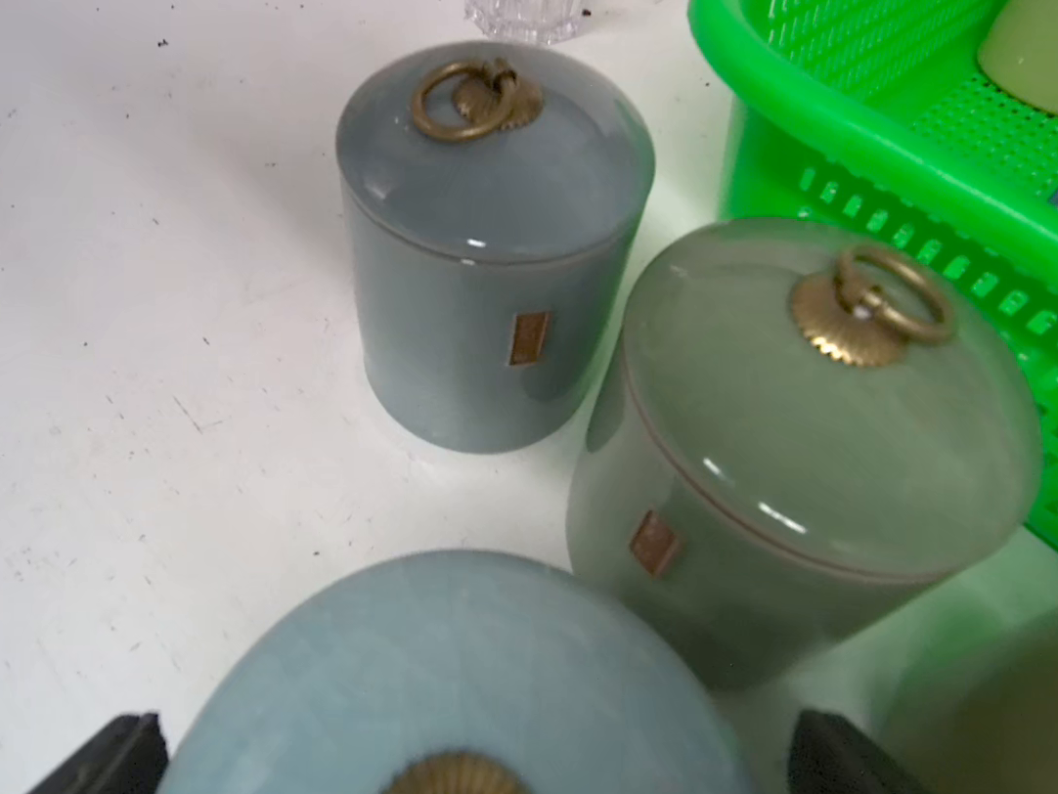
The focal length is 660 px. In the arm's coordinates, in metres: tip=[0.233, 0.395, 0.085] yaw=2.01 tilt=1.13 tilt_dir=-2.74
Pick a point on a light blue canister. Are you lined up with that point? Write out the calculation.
Light blue canister: at (422, 665)
Going straight down, the gripper lands at: (475, 747)
Offset right in the image ≈ -0.008 m
Offset up in the image ≈ 0.006 m
Image right, in the arm's axes = (cos(yaw), sin(yaw)) = (cos(2.01), sin(2.01)) = (-0.425, 0.905)
Image up, in the arm's axes = (-sin(yaw), cos(yaw)) = (-0.905, -0.425)
Move = offset right × image right + offset up × image up = -0.008 × (-0.425, 0.905) + 0.006 × (-0.905, -0.425) = (-0.002, -0.010) m
Target = tip + move = (0.233, 0.395) + (-0.002, -0.010) = (0.231, 0.385) m
Distance to move = √((-0.002)² + (-0.010)²) = 0.010 m
Lined up (within 0.02 m)? 0.010 < 0.02, so yes
